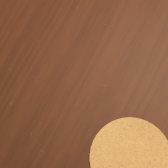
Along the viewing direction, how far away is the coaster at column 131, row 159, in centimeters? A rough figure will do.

It's 40 cm away.

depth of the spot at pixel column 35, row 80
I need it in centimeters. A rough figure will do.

Somewhere near 44 cm.

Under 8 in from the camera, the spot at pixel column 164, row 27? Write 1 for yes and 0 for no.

0

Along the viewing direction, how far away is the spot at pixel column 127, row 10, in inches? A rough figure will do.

17 in, roughly.

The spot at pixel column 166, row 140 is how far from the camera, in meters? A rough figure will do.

I'd say 0.40 m.

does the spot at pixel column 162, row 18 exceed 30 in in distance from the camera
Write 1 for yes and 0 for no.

0

